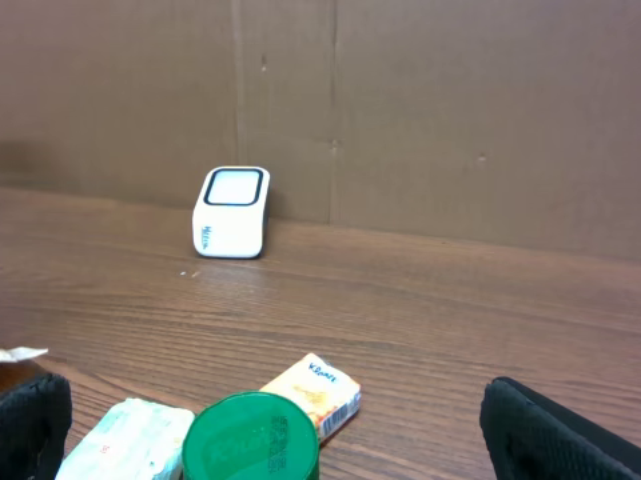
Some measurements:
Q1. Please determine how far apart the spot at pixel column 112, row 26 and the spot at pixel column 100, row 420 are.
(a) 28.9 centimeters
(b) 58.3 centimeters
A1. b

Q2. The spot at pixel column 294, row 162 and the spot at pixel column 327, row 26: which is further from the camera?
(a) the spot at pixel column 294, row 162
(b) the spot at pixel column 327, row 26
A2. a

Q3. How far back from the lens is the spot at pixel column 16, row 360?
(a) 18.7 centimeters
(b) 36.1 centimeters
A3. b

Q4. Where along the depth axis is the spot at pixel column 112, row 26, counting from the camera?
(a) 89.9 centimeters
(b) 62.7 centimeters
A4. b

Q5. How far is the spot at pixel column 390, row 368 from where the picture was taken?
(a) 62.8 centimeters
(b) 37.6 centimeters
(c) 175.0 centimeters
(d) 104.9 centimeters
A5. b

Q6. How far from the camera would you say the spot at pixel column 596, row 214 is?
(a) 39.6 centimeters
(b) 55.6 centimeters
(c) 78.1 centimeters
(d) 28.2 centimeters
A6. b

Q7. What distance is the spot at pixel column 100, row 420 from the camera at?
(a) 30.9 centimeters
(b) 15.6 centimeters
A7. a

